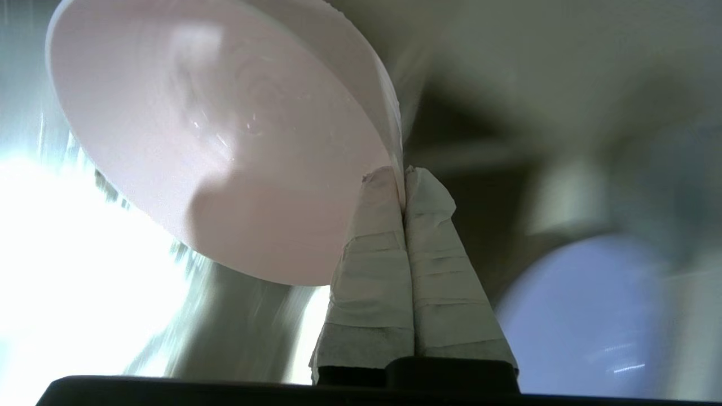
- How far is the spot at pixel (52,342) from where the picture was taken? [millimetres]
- Around 323 mm.
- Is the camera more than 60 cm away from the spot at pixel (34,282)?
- No.
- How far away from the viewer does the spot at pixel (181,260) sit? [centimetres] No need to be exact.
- Around 34 cm.
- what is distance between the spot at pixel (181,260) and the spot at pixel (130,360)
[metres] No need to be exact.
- Around 0.11 m.
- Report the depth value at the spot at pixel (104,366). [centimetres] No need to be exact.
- Around 34 cm.
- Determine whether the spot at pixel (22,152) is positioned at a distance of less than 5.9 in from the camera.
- No.
